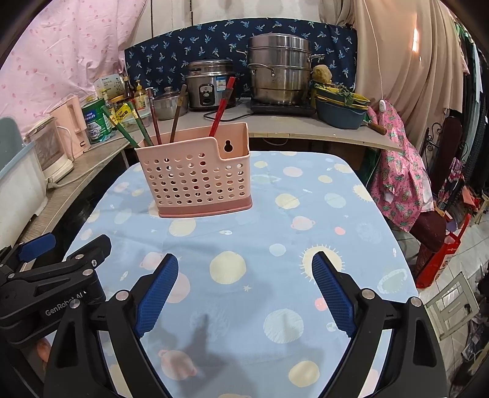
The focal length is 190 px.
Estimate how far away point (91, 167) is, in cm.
42.5
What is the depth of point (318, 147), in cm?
68.5
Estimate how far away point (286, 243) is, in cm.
28.9
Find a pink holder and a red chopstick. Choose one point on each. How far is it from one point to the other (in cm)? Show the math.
Pink holder: pixel (199, 174), depth: about 29.3 cm
Red chopstick: pixel (223, 104), depth: about 26.6 cm
Difference in the image plane: about 11.6 cm
Depth difference = 29.3 - 26.6 = 2.7 cm
Distance = sqrt(difference in the image plane^2 + depth difference^2) = sqrt(11.6^2 + 2.7^2) = 11.9 cm
